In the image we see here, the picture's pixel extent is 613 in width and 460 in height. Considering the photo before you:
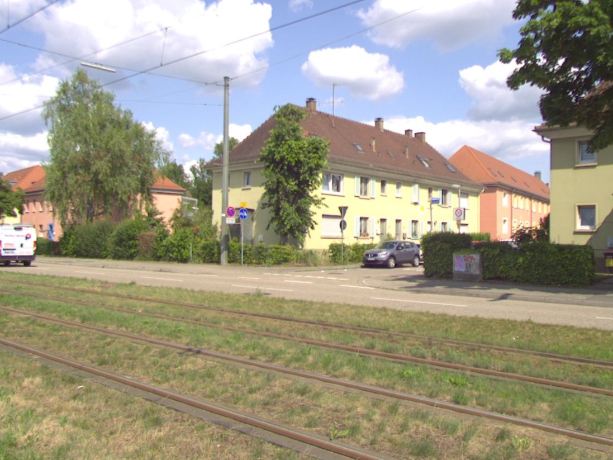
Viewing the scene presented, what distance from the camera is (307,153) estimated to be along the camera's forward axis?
104 ft

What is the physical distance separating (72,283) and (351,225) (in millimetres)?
23378

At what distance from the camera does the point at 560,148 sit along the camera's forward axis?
80.6ft

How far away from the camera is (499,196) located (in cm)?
5793

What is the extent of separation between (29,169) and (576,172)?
7403cm

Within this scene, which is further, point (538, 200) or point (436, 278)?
point (538, 200)

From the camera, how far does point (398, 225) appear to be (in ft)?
141

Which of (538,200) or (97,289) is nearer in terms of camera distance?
(97,289)

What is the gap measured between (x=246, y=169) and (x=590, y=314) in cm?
2979

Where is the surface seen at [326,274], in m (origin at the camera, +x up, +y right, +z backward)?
(-1.84, 0.85, -23.88)

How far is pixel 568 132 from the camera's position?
79.9ft

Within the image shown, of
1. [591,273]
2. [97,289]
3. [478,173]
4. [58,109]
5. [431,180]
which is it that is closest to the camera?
[97,289]

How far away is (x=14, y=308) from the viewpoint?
11329 millimetres

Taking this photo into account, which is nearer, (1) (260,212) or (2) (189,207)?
(1) (260,212)

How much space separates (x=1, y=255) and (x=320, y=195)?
1770 centimetres

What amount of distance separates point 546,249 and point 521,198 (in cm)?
4956

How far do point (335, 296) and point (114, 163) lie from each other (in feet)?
122

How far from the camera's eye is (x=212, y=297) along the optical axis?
12978 mm

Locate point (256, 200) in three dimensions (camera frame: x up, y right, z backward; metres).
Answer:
(1.93, -3.26, -36.98)

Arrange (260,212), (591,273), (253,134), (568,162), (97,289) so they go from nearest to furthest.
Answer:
(97,289) → (591,273) → (568,162) → (260,212) → (253,134)

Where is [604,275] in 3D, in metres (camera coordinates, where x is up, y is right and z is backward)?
(-1.54, 10.31, -18.91)

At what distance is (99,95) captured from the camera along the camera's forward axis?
48.4 m

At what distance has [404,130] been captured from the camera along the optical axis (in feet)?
168
